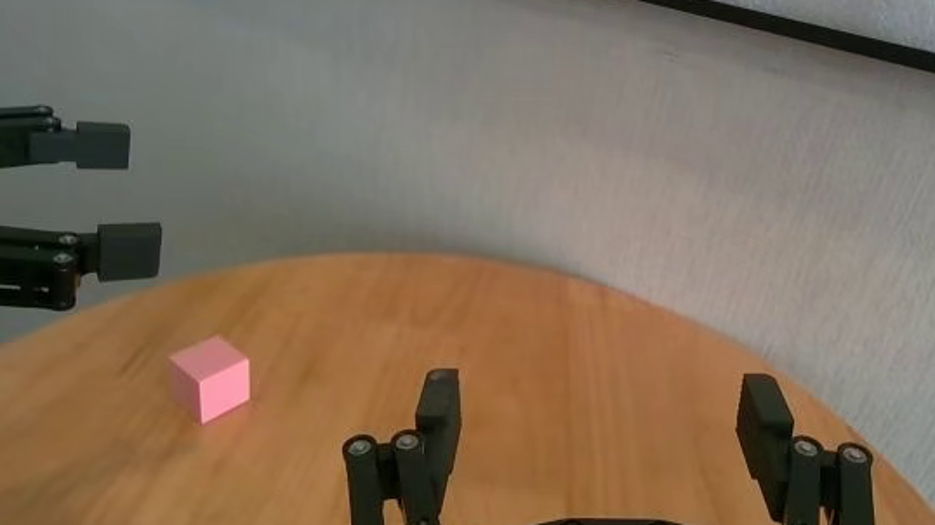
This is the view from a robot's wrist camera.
What's the grasp width for the pink cube? Report lengths in m. Use a full sentence.
To fit around the pink cube, the fingers should spread 0.043 m.

Distance of the pink cube from the lens? Report lengths in m. Use a full sentence.
Seen from the camera, the pink cube lies at a depth of 0.370 m.

